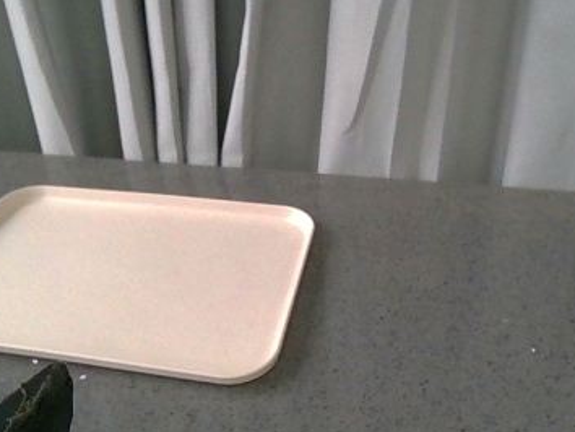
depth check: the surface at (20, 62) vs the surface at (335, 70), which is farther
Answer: the surface at (20, 62)
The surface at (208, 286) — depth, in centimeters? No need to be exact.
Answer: approximately 52 cm
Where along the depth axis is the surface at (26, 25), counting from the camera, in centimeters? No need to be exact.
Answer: approximately 66 cm
